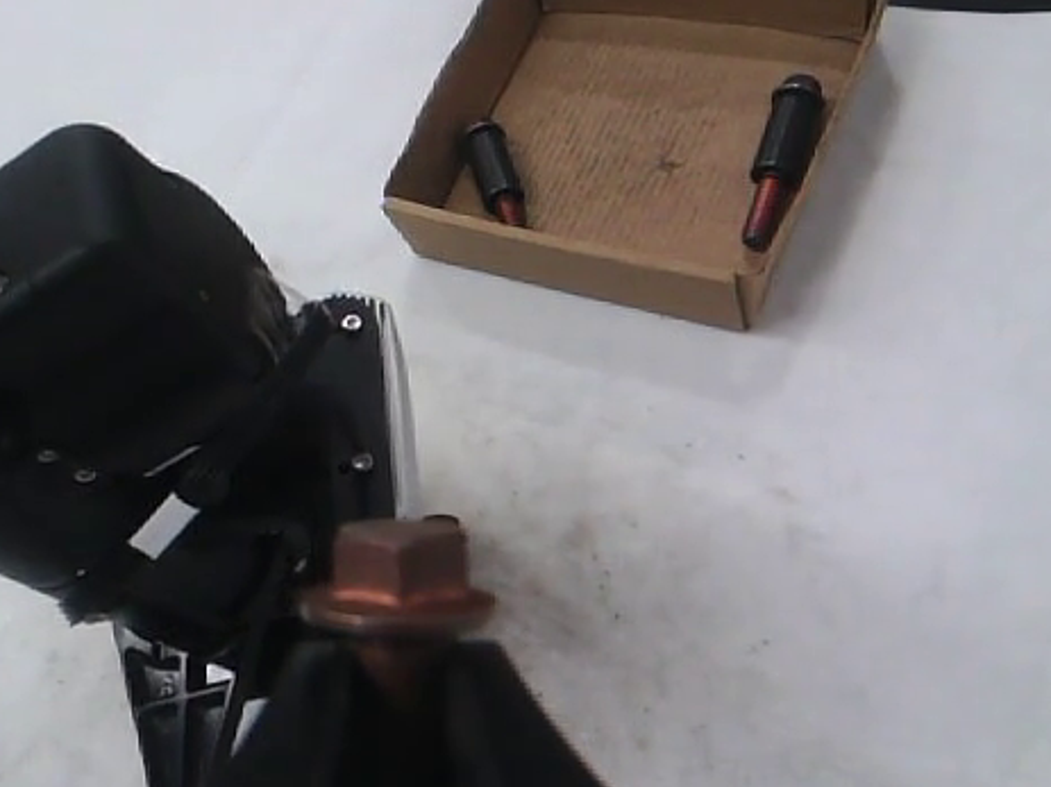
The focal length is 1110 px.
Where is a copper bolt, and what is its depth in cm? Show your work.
Location: (391, 579)
Endpoints: (394, 520), (394, 636)
Span in the image = 636 − 520 = 116 px
Real span ≈ 1.2 cm
Depth = focal length × real span ÷ span in the image = 1110 × 1.2 ÷ 116 = 11.5 cm
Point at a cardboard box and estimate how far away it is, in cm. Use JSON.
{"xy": [579, 261], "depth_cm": 42.4}
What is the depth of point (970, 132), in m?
0.42
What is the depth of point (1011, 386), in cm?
38.0
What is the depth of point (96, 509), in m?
0.27
